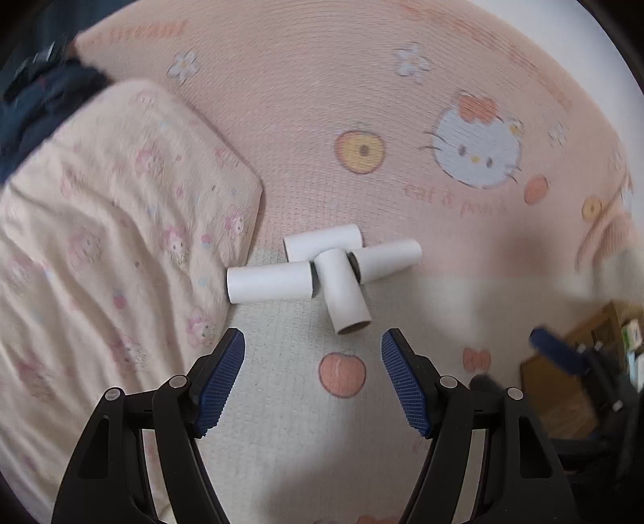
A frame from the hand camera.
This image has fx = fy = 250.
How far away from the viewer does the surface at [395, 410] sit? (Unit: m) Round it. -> 0.23 metres
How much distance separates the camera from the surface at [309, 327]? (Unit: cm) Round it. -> 29 centimetres
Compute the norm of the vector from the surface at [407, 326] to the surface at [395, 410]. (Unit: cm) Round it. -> 11 centimetres
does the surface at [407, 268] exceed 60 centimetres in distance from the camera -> No
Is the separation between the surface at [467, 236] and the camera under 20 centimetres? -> No
